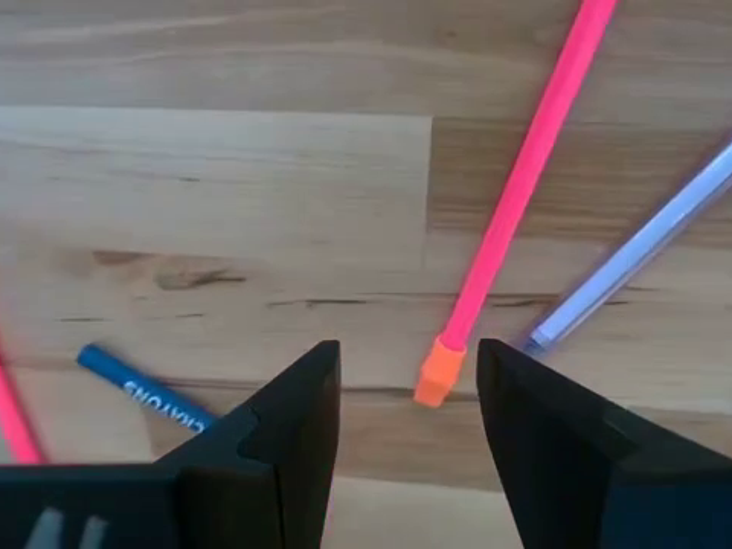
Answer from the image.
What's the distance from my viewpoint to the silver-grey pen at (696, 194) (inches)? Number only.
5
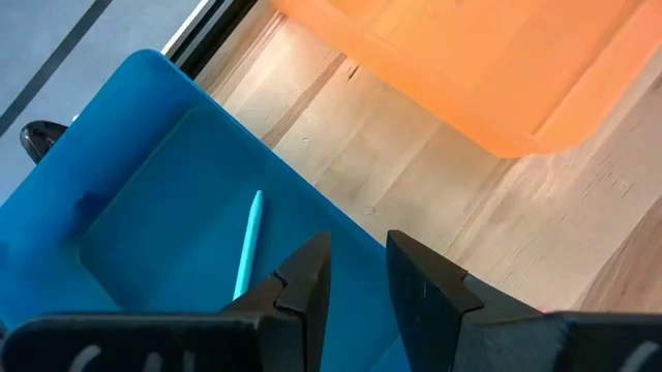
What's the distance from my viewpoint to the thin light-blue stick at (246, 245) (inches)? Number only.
10
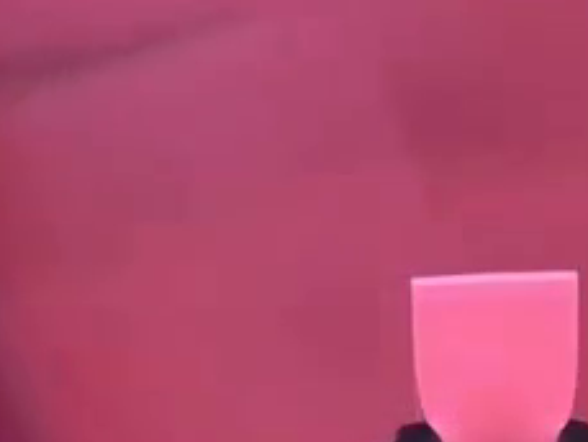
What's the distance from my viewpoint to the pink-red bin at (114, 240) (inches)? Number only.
7
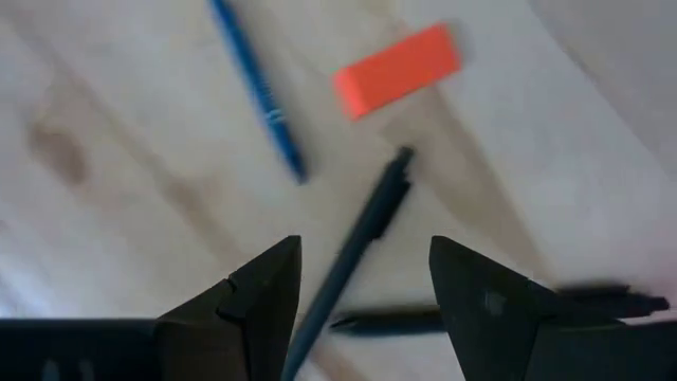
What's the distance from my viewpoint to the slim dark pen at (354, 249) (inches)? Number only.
6
